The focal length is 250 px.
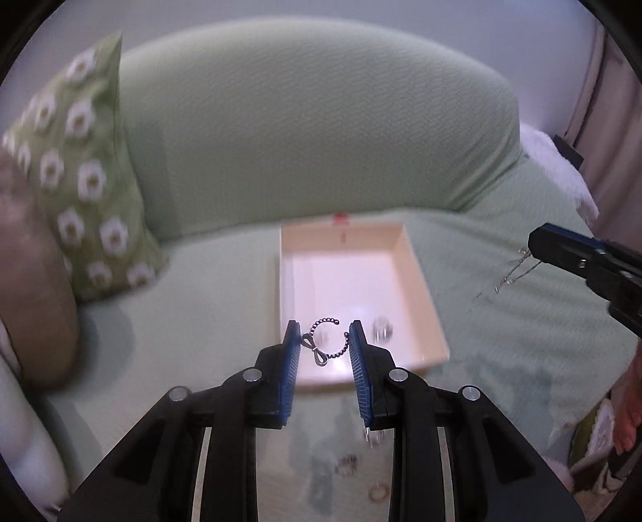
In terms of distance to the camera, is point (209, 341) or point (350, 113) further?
point (350, 113)

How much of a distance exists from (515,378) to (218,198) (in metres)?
0.52

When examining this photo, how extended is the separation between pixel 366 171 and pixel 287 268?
0.20 metres

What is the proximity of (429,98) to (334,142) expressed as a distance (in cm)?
18.8

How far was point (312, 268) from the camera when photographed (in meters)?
0.34

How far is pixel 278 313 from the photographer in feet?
0.98

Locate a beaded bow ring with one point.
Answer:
(326, 341)

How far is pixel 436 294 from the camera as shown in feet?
1.07

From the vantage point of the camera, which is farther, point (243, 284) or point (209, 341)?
point (243, 284)

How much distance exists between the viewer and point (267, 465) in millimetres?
188

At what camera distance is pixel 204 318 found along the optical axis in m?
0.29

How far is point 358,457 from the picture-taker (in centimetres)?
19.9

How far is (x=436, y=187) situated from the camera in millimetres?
422

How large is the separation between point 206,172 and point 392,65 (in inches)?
12.97

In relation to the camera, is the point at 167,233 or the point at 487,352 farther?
the point at 167,233

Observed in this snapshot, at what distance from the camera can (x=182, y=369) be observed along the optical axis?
0.24 metres

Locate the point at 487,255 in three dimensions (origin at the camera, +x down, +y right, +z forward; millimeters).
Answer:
(-19, 289, 356)

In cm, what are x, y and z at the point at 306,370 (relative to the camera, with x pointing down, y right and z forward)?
(11.6, -1.5, 25.8)
